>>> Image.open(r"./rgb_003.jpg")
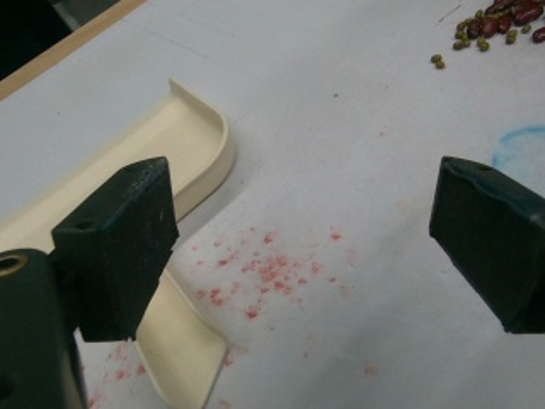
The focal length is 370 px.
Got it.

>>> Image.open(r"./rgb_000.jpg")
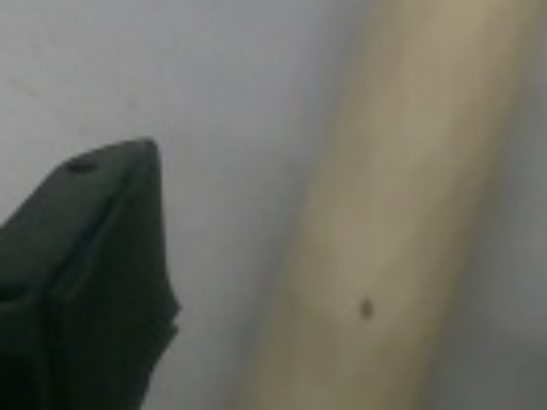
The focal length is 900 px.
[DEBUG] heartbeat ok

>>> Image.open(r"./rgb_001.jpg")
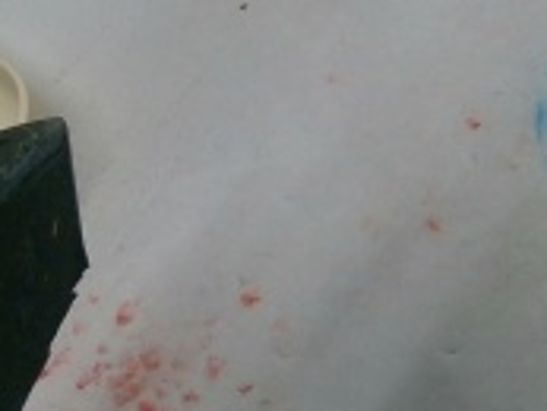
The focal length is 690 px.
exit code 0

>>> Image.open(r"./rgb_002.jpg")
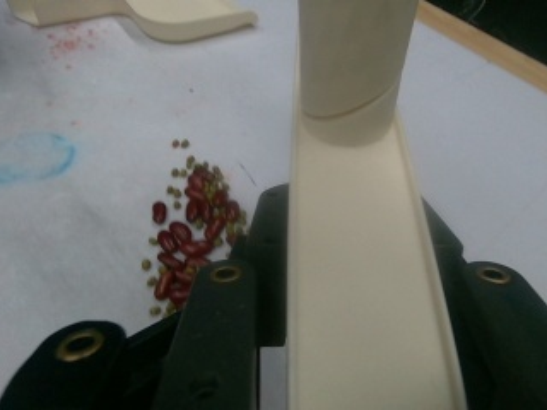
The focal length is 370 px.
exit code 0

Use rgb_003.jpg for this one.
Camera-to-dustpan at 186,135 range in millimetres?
238
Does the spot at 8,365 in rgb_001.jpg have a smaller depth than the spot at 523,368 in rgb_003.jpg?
Yep
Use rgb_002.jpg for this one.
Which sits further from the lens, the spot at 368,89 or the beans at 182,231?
beans at 182,231
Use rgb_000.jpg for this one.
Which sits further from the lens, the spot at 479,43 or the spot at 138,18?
spot at 138,18
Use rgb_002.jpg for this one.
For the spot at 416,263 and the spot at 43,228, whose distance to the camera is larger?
spot at 43,228
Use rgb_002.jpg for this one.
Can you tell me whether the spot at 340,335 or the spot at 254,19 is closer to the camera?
spot at 340,335
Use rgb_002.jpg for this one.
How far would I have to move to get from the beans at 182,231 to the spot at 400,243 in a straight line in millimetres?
152
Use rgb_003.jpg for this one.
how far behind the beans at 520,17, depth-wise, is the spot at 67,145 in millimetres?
63
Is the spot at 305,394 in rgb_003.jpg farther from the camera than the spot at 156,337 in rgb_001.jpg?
Nope
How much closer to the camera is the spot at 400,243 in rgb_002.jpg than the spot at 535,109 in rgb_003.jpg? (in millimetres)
99
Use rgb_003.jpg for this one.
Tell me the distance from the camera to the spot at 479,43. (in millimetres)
209
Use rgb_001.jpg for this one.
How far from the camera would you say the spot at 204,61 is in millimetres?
206
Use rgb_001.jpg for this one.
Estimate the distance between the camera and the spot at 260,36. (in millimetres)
203
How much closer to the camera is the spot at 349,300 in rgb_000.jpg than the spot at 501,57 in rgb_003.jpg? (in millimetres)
94
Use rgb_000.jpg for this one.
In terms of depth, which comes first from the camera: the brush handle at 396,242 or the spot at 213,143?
brush handle at 396,242
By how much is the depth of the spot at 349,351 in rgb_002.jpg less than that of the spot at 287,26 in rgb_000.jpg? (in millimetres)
67
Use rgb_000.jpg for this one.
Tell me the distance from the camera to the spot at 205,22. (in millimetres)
134
